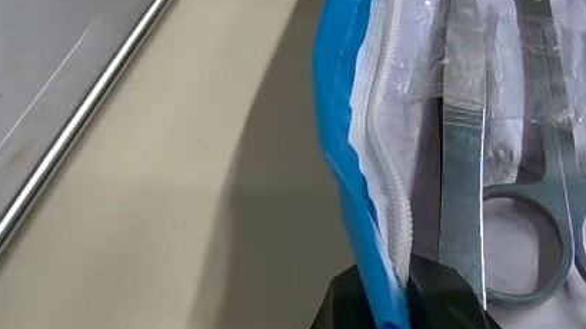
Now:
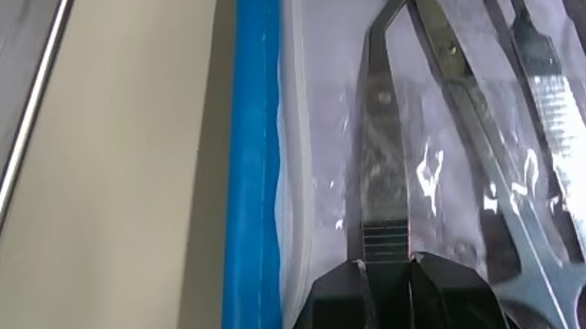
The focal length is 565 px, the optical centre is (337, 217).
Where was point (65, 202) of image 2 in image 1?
[149, 103]
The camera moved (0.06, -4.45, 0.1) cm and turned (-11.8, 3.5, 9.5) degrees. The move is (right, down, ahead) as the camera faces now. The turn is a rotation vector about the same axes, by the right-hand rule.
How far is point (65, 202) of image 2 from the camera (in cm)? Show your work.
Same point in image 1: (149, 103)
Lens distortion: small
With the camera's turn undone = (149, 103) rotated by (11.8, -3.5, -9.5) degrees = (69, 10)
Disparity in y = 10 − 202 = -192 px
Pixels from centre = 10 − 217 = -207 px
Depth = (focal length × move down − pixels from centre × move ahead) ÷ disparity = (565 × (-4.45) − (-207) × 0.1) ÷ (-192) = (-2514.25 − (-20.7)) ÷ (-192) = -2493.55 ÷ (-192) = 13.0 cm
